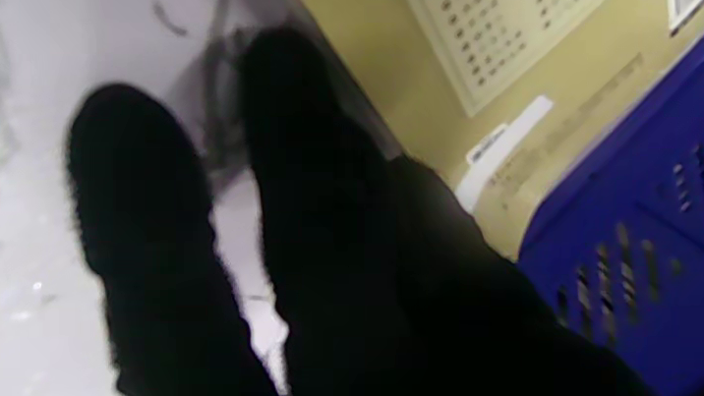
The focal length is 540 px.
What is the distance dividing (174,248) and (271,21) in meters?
0.050

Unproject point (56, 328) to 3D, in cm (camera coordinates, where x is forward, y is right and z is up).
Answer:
(11.8, -5.8, -2.6)

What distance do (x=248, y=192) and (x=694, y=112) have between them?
169 millimetres

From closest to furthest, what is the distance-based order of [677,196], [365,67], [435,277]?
[435,277] < [365,67] < [677,196]

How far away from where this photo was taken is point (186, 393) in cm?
7.8

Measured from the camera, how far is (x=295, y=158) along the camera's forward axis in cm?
8.9

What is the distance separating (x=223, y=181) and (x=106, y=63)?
33 millimetres

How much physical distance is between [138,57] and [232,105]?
0.020m

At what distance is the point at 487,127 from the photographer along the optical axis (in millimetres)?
137

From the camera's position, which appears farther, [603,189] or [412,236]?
[603,189]

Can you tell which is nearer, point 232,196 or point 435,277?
point 435,277

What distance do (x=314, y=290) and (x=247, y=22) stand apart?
0.189 ft

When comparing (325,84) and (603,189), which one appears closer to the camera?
(325,84)

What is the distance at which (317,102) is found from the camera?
0.309 feet

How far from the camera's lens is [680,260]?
0.170 m

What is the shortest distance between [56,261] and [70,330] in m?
0.017

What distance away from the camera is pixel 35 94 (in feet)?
0.314

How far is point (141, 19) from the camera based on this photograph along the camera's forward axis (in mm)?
98

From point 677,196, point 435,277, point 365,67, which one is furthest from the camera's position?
point 677,196

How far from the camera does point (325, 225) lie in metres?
0.080

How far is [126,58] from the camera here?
10.0 cm

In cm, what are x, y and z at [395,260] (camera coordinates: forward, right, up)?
(8.1, 0.7, -0.9)

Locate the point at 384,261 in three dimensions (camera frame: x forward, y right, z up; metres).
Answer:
(0.079, 0.005, -0.009)
